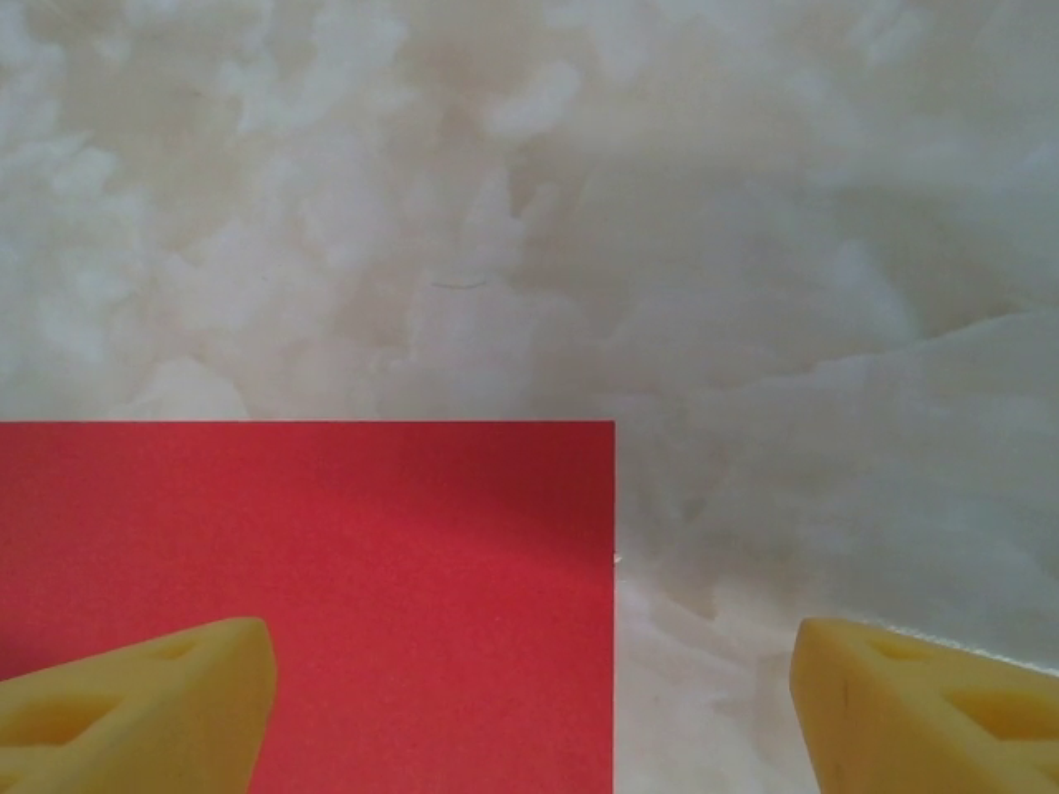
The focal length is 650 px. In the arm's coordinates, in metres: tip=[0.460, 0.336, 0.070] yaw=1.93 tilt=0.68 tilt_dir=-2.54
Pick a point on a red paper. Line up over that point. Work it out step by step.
Red paper: pixel (424, 566)
Spot straight below the gripper: (576, 613)
Error right in the image ≈ -0.035 m
Error up in the image ≈ 0.010 m
Image right, in the arm's axes = (cos(yaw), sin(yaw)) = (cos(1.93), sin(1.93)) = (-0.352, 0.936)
Image up, in the arm's axes = (-sin(yaw), cos(yaw)) = (-0.936, -0.352)
Move = error right × image right + error up × image up = -0.035 × (-0.352, 0.936) + 0.010 × (-0.936, -0.352) = (0.003, -0.036) m
New position = tip + move = (0.460, 0.336) + (0.003, -0.036) = (0.463, 0.300) m
Length of the move = √(0.003² + (-0.036)²) = 0.036 m
Lined up before the move (within 0.02 m)? 0.036 ≥ 0.02, so no
